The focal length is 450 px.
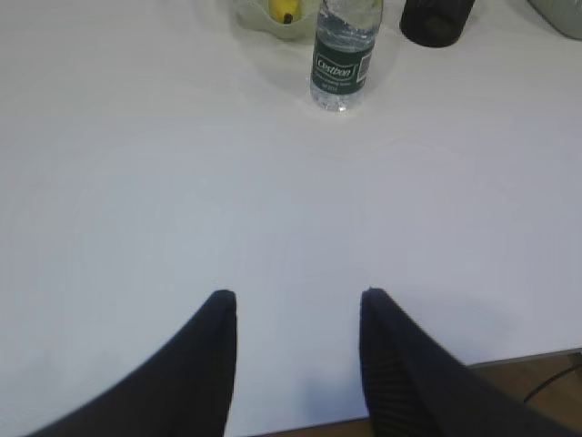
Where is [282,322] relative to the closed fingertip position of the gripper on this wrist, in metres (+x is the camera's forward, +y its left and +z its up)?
(0.232, 0.009, -0.062)

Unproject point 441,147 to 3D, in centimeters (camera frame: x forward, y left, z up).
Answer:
(46.9, -15.7, 5.9)

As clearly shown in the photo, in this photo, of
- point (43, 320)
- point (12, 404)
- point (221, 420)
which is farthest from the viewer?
point (43, 320)

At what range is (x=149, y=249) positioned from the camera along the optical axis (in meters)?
0.38

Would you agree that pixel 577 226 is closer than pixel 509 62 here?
Yes

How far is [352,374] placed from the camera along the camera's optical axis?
0.33 meters

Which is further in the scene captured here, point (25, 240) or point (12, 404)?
point (25, 240)

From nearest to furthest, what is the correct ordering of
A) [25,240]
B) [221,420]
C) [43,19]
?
1. [221,420]
2. [25,240]
3. [43,19]

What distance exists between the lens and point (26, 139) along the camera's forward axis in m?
0.45

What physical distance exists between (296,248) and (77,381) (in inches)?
7.54

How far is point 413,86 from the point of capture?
522 millimetres

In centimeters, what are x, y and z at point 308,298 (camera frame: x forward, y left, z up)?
(36.5, -1.4, -7.7)

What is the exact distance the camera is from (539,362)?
35.2cm

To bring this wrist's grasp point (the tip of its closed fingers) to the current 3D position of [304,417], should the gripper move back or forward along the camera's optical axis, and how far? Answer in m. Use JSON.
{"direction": "forward", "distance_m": 0.196}

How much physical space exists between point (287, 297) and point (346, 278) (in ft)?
0.17

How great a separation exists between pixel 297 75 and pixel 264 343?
31.6cm

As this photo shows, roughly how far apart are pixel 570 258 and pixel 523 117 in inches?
6.93

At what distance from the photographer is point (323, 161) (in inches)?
17.71

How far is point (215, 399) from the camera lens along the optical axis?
0.09m

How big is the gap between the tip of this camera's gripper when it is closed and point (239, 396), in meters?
0.23

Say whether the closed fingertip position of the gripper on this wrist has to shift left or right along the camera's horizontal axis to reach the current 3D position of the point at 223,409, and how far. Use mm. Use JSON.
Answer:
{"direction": "left", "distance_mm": 18}

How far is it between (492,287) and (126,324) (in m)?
0.30

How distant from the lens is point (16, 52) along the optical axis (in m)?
0.52

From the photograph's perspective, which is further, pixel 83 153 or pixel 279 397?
pixel 83 153

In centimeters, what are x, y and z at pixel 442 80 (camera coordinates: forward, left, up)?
(53.2, -17.9, 14.6)

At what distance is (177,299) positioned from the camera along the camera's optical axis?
0.36m

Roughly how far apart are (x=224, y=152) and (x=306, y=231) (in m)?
0.12
